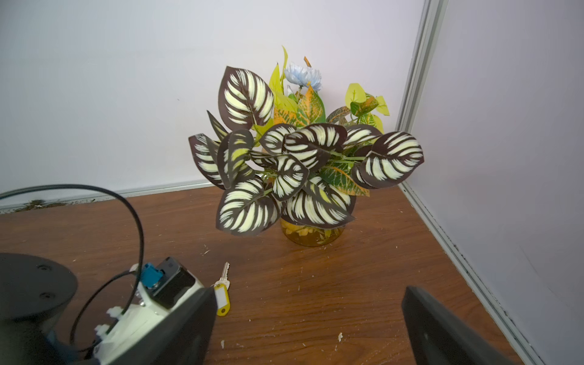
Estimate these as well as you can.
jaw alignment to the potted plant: left: 1.4 centimetres, then up: 1.4 centimetres
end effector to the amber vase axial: 24.6 centimetres
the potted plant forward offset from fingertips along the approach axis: 10.8 centimetres
